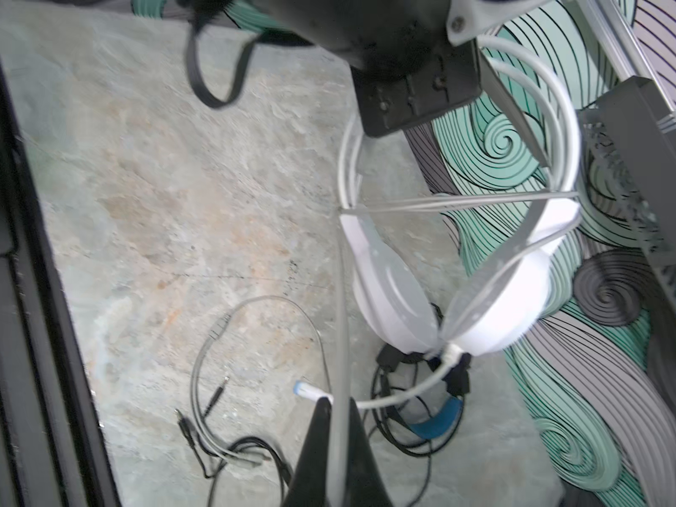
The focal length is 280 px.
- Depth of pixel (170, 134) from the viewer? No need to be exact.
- 45 centimetres or so.
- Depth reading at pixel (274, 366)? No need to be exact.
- Looks like 43 centimetres.
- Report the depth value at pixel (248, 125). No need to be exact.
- It's 52 centimetres away.
